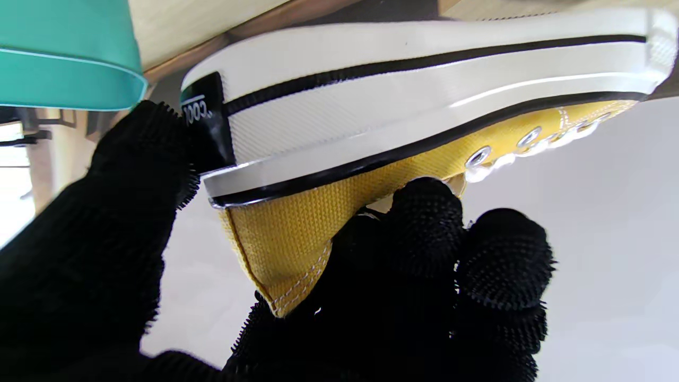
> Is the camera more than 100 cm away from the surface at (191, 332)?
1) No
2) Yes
1)
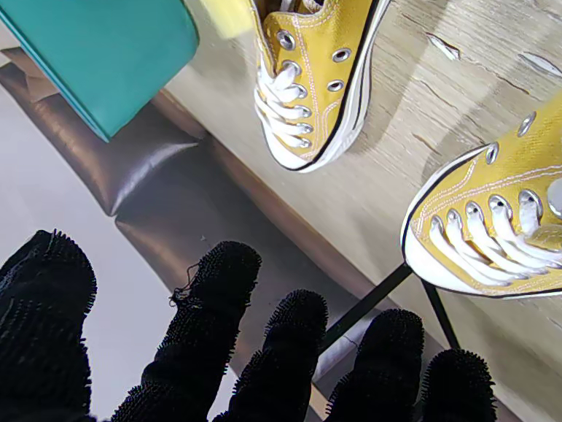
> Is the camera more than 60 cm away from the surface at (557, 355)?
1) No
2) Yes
1)
